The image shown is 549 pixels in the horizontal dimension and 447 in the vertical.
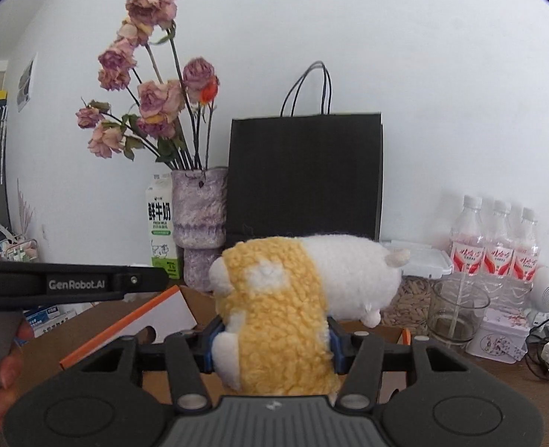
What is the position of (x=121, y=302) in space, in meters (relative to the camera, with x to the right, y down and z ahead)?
(-0.307, 0.151, 0.477)

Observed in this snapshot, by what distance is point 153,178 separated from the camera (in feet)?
1.944

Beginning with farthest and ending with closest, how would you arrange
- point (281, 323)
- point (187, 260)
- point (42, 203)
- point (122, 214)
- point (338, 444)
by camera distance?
point (42, 203), point (122, 214), point (187, 260), point (281, 323), point (338, 444)

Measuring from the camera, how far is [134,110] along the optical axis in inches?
27.04

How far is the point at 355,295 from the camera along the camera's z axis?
0.117 meters

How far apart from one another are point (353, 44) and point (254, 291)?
51.9cm

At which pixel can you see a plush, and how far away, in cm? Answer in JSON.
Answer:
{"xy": [292, 302], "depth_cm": 10.2}

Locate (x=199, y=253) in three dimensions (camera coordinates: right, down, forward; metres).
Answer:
(-0.147, 0.056, 0.527)

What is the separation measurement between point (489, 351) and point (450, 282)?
13.7 cm

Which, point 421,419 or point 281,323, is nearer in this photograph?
point 421,419

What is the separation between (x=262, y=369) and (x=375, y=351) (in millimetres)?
39

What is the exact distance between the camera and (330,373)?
0.091 metres

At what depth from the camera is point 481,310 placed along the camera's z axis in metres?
0.259

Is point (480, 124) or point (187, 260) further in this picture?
point (187, 260)

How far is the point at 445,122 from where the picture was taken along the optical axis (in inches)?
15.55

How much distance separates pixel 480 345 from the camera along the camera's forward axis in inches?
11.94

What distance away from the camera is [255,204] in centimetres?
45.8

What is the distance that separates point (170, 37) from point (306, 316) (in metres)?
0.385
